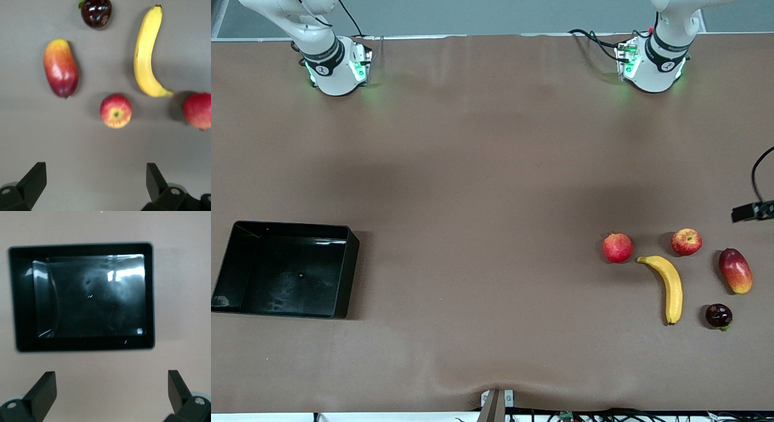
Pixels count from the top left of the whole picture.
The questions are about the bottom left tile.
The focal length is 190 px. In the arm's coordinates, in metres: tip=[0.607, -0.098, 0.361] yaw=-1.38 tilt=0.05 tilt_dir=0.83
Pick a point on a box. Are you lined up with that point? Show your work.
Box: at (81, 246)
Spot straight below the gripper: (123, 316)
Offset right in the picture ≈ -0.092 m
Offset up in the picture ≈ 0.174 m
Picture right, in the arm's axes = (cos(yaw), sin(yaw)) = (cos(-1.38), sin(-1.38)) = (0.190, -0.982)
Picture up, in the arm's axes = (-sin(yaw), cos(yaw)) = (0.982, 0.190)
Move = offset right · picture right + offset up · picture up = -0.092 · (0.190, -0.982) + 0.174 · (0.982, 0.190) = (0.153, 0.123) m
Goal = tip + move = (0.607, -0.098) + (0.153, 0.123) = (0.760, 0.025) m
Length of the move = √(0.153² + 0.123²) = 0.196 m
Lined up (within 0.02 m)? 0.196 ≥ 0.02, so no
